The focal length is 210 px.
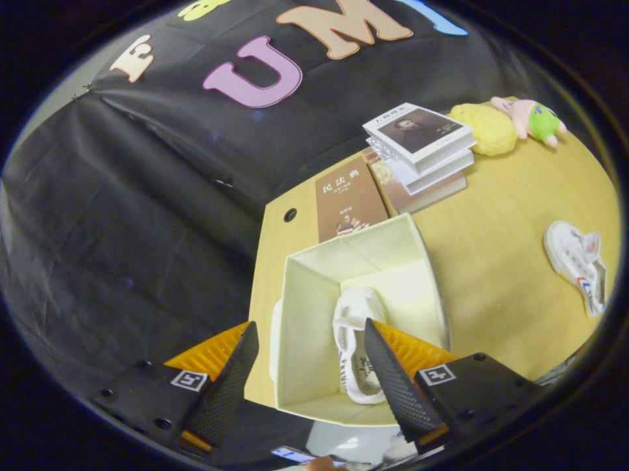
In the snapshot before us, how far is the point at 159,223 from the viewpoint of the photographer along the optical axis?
616mm

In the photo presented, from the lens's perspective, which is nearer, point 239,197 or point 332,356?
point 332,356

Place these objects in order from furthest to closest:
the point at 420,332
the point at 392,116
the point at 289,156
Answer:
the point at 289,156
the point at 392,116
the point at 420,332

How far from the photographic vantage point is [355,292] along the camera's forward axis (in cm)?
34.3

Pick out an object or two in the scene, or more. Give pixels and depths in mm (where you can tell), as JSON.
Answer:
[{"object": "yellow plush", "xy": [487, 127]}, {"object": "brown book", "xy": [346, 199], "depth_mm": 515}, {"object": "open cream storage box", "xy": [307, 294], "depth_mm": 331}]

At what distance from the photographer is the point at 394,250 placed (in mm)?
312

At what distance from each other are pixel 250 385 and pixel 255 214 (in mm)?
792

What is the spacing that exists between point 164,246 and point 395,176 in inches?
28.96

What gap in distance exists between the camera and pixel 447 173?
1.164 ft

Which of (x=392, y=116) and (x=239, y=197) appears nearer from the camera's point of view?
(x=392, y=116)

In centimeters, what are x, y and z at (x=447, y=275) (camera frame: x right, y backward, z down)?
(22.8, -31.3, 7.6)

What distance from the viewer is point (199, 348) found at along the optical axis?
0.091m

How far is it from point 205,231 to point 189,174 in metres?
0.283

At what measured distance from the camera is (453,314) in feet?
0.889

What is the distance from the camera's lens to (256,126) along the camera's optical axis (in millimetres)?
685

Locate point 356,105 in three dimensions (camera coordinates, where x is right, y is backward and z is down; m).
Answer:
(0.146, -0.614, -0.526)

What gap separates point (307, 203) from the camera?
0.715 m

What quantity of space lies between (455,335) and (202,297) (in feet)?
2.418
